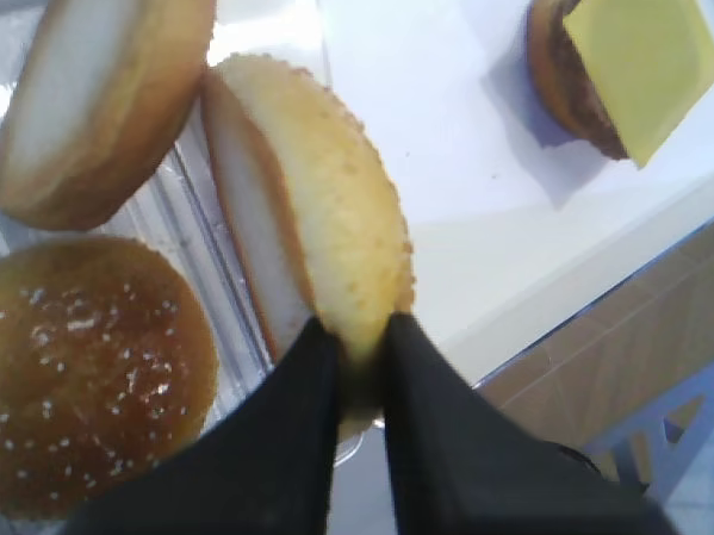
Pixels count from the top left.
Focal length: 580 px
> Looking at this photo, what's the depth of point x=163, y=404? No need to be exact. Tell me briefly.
Maybe 0.2m.
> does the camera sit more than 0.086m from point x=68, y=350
yes
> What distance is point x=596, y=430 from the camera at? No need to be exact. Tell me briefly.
Depth: 1.6m.
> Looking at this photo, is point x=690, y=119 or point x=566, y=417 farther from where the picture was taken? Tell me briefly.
Point x=566, y=417, by depth.
